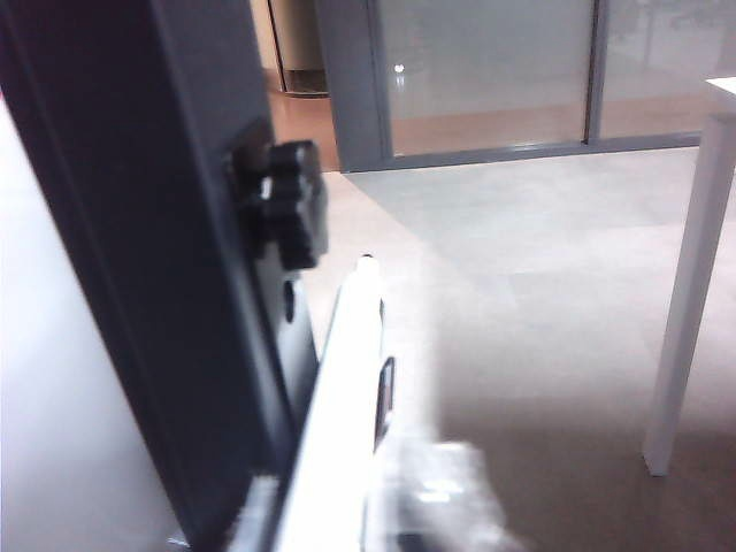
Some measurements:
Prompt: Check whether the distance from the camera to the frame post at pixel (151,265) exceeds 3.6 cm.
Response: Yes.

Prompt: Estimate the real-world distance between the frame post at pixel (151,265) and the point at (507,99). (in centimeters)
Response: 260.2

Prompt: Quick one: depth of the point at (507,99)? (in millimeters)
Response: 2466

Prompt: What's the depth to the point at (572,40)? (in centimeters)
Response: 233.1

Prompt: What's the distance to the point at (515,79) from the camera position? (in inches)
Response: 95.3

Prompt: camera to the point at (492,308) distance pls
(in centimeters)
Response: 166.6

